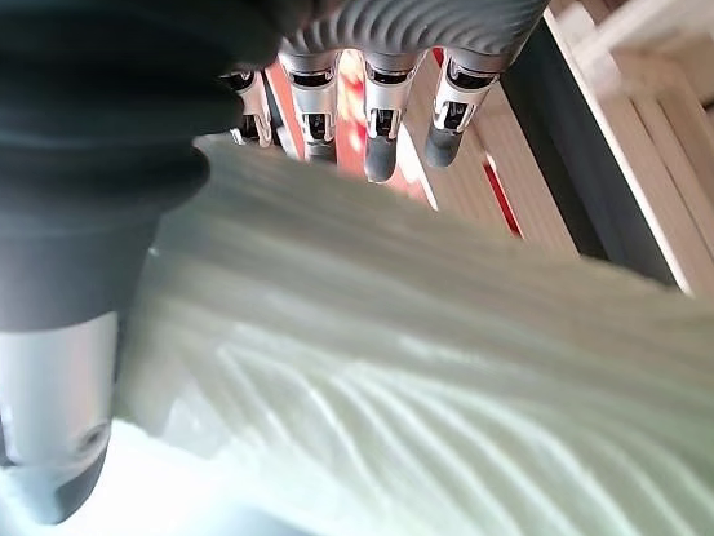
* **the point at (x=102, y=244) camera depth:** 56 millimeters
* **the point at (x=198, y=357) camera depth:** 83 millimeters
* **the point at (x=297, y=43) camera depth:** 91 millimeters
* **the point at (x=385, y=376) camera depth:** 88 millimeters
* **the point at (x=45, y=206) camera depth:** 48 millimeters
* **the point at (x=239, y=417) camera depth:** 83 millimeters
